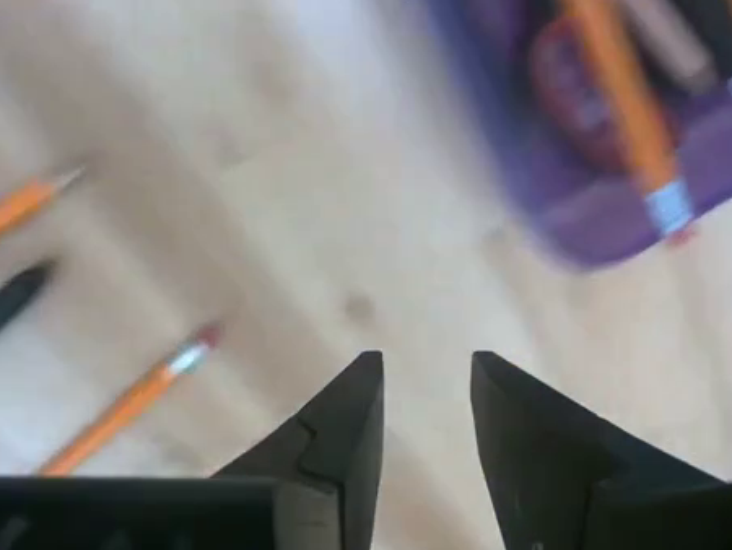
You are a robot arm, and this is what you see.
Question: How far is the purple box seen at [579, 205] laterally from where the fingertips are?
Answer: right by 6.1 cm

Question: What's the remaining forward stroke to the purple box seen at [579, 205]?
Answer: about 9.1 cm

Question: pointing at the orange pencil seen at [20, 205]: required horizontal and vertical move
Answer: left by 12.5 cm and up by 1.9 cm

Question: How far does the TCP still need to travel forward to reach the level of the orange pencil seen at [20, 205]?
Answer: about 6.9 cm

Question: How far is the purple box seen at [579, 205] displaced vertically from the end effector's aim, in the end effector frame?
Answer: up by 1.4 cm

